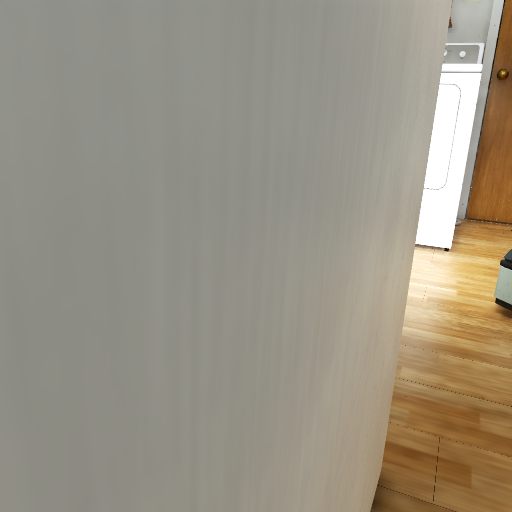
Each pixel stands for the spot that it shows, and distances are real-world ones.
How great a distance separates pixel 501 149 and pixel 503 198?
0.32 metres

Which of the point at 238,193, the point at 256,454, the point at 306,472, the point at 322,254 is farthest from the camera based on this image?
the point at 306,472

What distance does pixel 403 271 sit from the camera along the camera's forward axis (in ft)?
1.98

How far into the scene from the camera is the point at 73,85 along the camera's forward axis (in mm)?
63

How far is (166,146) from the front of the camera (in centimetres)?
8.5

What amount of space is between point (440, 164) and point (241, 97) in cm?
237.0

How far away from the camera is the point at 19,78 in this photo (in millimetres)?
56

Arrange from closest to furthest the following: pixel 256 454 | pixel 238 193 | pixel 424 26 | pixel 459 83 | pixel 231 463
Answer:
pixel 238 193, pixel 231 463, pixel 256 454, pixel 424 26, pixel 459 83

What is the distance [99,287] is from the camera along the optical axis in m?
0.07

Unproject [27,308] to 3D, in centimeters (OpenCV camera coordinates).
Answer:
(-3.1, 0.7, 6.2)

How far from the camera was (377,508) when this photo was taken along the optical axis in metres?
0.78

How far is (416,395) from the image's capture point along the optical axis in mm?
1112

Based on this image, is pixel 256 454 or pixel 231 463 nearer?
pixel 231 463

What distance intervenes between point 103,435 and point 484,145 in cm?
340.1

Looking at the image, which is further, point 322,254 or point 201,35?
point 322,254

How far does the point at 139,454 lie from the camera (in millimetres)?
94

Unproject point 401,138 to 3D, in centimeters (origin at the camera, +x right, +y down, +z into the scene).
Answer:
(11.8, -9.5, 37.9)

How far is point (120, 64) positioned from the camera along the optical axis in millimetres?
71

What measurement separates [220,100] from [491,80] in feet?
11.05

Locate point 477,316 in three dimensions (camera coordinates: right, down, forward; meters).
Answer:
(0.752, 0.206, 1.586)

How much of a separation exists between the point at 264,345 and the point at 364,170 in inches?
5.65

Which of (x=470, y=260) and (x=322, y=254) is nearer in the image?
(x=322, y=254)

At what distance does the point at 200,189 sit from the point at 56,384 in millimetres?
48
